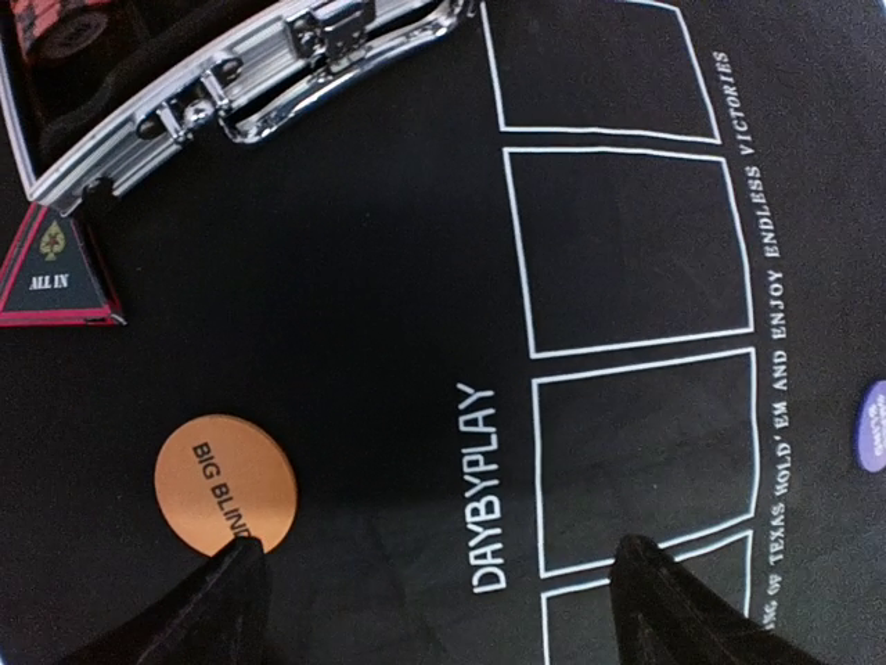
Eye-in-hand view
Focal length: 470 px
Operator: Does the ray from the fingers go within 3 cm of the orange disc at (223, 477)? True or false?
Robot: False
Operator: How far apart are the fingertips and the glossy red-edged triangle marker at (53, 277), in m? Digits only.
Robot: 0.155
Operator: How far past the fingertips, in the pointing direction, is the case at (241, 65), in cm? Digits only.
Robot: 6.9
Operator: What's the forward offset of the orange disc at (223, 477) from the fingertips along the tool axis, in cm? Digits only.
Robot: 3.7
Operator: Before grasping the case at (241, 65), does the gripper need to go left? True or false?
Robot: True
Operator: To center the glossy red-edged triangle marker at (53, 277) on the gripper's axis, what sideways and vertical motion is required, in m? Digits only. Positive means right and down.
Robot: -0.135, -0.048
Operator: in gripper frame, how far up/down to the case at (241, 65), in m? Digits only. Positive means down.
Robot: -0.105
